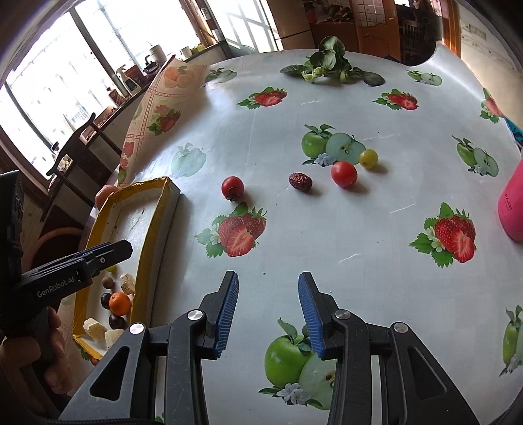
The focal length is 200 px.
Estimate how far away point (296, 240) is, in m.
0.209
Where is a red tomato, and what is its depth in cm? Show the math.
Location: (232, 187)
Opposite edges: (224, 179), (241, 197)
Size in the image = √((241 − 224)² + (197 − 179)²) = 25 px
Real size ≈ 3.2 cm
Distance from the camera = focal length × real size ÷ size in the image = 200 × 3.2 ÷ 25 = 25.6 cm
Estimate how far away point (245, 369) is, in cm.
15.0
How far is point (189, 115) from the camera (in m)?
0.381
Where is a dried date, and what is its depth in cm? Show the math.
Location: (300, 181)
Opposite edges: (289, 176), (311, 187)
Size in the image = √((311 − 289)² + (187 − 176)²) = 25 px
Real size ≈ 2.9 cm
Distance from the camera = focal length × real size ÷ size in the image = 200 × 2.9 ÷ 25 = 23.2 cm
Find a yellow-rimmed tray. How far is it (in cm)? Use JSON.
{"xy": [154, 226], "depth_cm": 23.8}
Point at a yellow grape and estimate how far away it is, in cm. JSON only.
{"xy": [368, 158], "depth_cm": 21.3}
